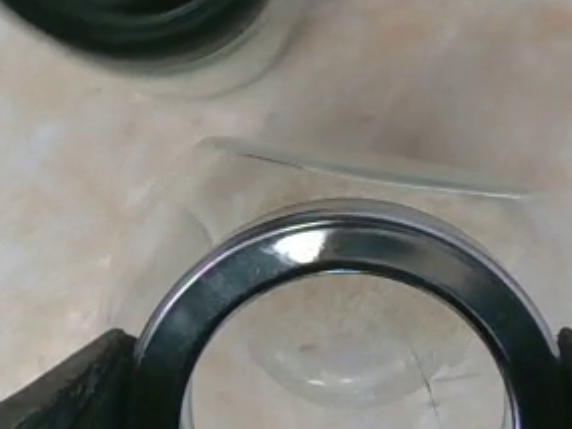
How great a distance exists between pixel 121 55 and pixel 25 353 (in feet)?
0.47

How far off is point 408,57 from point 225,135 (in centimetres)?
6.0

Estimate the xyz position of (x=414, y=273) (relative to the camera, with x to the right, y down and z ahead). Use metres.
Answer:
(0.020, 0.009, 0.129)

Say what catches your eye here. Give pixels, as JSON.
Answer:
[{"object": "silver-capped jar", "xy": [348, 425]}]

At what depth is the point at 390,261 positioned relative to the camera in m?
0.13

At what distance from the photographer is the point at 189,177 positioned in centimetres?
26.5

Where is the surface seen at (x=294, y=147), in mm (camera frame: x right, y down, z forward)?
(3, -20, 265)

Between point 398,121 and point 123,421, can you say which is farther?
point 398,121

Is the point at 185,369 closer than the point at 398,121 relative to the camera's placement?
Yes

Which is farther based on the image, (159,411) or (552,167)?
(552,167)

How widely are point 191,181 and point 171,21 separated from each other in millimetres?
113

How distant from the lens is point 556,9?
0.853ft

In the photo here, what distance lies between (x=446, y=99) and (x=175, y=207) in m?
0.09

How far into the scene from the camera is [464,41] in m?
0.26

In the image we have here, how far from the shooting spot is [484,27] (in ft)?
0.86

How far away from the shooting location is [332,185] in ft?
0.86

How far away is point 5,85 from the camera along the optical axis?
26.5cm

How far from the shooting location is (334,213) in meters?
0.13
